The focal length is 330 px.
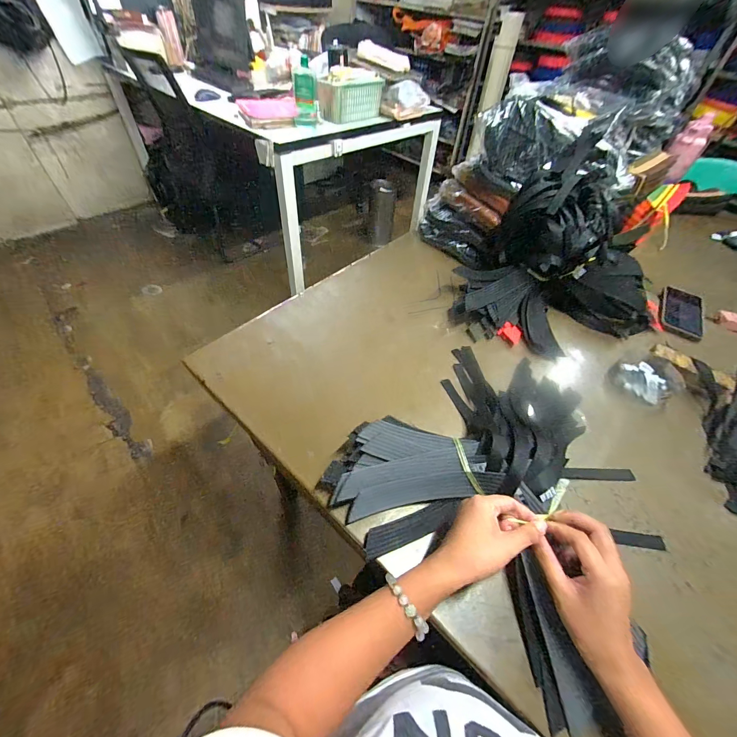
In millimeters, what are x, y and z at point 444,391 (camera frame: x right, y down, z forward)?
(132, 39, 565)

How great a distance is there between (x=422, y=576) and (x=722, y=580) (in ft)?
1.312

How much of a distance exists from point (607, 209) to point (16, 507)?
74.19 inches

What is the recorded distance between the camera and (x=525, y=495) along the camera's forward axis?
0.380m

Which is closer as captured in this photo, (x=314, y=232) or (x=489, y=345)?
(x=489, y=345)

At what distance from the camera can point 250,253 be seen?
5.991ft

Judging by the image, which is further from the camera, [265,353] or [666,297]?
[666,297]

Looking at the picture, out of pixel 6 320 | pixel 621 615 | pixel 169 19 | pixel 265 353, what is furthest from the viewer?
pixel 169 19

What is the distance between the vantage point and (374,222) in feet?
7.268

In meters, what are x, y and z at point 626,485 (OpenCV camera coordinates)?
(0.376, 0.171, 0.477)

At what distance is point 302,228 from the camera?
2326 millimetres

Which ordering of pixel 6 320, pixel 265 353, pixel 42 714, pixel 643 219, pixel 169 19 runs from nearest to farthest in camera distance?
pixel 265 353 → pixel 42 714 → pixel 643 219 → pixel 6 320 → pixel 169 19

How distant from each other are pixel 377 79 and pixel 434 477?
167.0 cm

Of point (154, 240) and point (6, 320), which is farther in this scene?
point (154, 240)

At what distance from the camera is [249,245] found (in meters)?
1.801

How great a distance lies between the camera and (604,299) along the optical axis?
66.3 centimetres

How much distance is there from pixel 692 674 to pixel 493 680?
22.6 cm

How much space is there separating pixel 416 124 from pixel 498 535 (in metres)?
1.947

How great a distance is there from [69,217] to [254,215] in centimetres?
137.3

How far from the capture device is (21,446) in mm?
1192

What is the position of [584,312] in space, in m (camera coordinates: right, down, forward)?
(0.457, -0.119, 0.691)

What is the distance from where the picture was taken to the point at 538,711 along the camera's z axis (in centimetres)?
32.0

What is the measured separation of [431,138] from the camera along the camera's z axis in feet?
5.749
